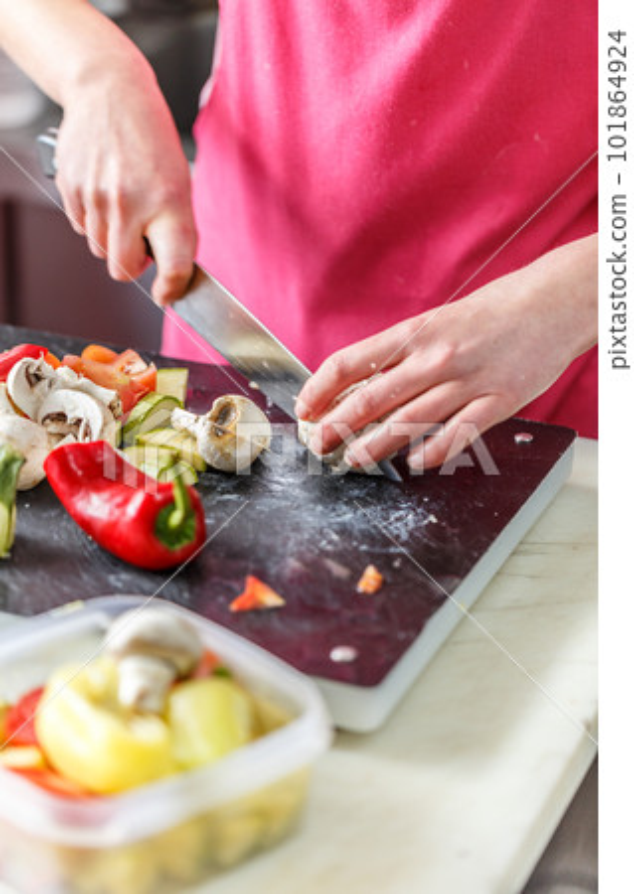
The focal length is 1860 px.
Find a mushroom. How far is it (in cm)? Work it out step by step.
Pixel: (152, 656)
Endpoints: (136, 710), (163, 612)
Apparent size = sqrt((163 - 136)**2 + (710 - 612)**2) = 102 px
Real size ~ 4.6 cm
Distance from the camera = focal length * real size / apparent size = 1860 * 4.6 / 102 = 83.9 cm
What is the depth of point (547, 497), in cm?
122.5
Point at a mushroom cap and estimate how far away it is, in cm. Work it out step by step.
Pixel: (156, 638)
Endpoints: (110, 626), (201, 648)
Apparent size = sqrt((201 - 110)**2 + (648 - 626)**2) = 94 px
Real size ~ 4.3 cm
Distance from the camera = focal length * real size / apparent size = 1860 * 4.3 / 94 = 85.1 cm
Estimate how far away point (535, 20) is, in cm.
130.1
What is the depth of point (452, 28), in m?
1.313
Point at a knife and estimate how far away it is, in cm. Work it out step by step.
Pixel: (229, 326)
Endpoints: (38, 140), (400, 477)
Apparent size = sqrt((400 - 38)**2 + (477 - 140)**2) = 495 px
Real size ~ 34.0 cm
Distance from the camera = focal length * real size / apparent size = 1860 * 34.0 / 495 = 127.8 cm
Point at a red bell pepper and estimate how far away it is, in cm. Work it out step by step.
Pixel: (126, 505)
Endpoints: (48, 457), (197, 549)
Apparent size = sqrt((197 - 48)**2 + (549 - 457)**2) = 175 px
Real size ~ 10.3 cm
Distance from the camera = focal length * real size / apparent size = 1860 * 10.3 / 175 = 109.5 cm
